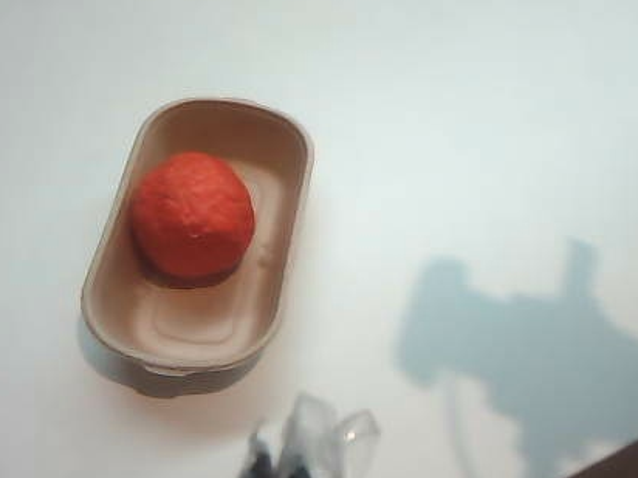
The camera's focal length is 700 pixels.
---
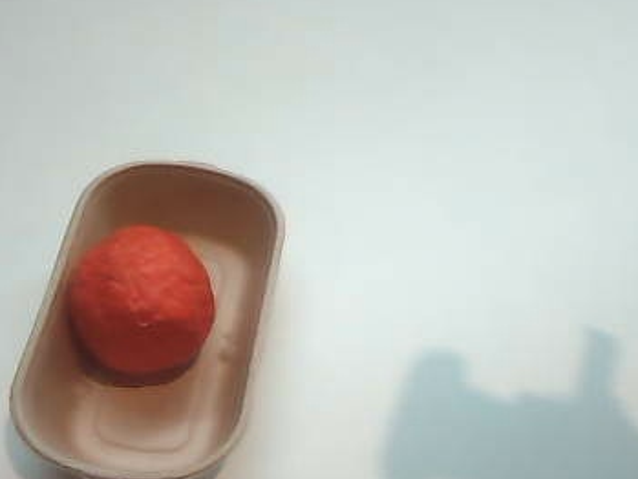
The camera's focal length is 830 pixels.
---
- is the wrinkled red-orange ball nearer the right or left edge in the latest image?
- left
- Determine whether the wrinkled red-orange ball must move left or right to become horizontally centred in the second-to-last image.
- right
